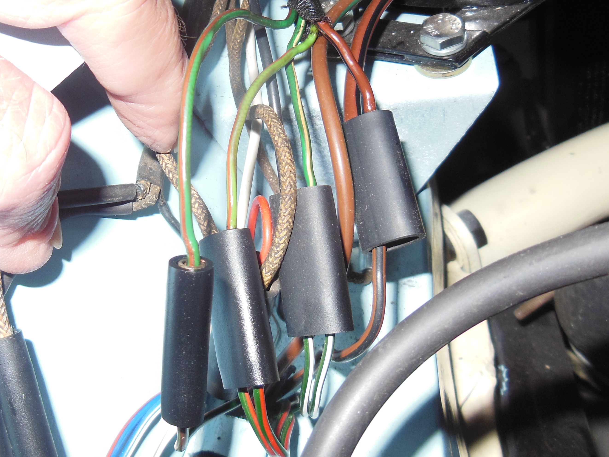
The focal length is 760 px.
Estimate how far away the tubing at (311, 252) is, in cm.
17.6
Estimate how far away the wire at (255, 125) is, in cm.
18.6
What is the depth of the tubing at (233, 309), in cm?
17.0
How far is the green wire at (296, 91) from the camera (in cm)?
19.0
